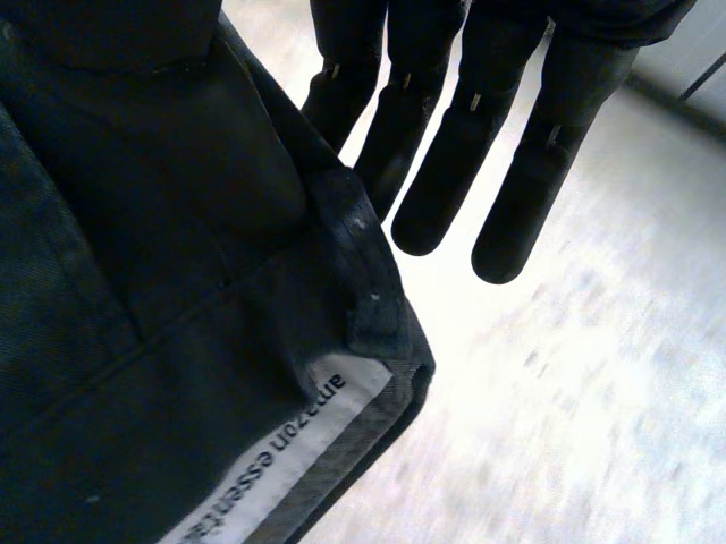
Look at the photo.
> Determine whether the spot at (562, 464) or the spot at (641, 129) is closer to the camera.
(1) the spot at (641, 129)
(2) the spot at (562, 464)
2
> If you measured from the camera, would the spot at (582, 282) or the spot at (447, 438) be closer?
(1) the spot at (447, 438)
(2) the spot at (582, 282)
1
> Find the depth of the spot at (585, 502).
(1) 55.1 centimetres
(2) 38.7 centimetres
1
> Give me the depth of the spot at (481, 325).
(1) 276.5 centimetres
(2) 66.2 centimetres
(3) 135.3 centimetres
2
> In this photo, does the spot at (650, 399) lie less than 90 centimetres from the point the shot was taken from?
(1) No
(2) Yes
2
